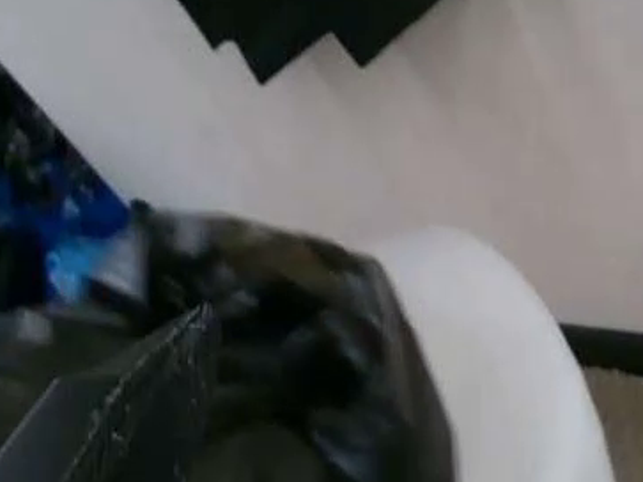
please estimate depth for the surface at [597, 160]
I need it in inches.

17 inches

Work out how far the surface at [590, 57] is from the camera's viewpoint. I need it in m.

0.38 metres

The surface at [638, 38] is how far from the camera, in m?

0.35 metres

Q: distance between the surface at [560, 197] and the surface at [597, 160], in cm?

5 centimetres

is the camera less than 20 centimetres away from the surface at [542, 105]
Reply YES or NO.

NO

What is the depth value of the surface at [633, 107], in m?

0.39 metres

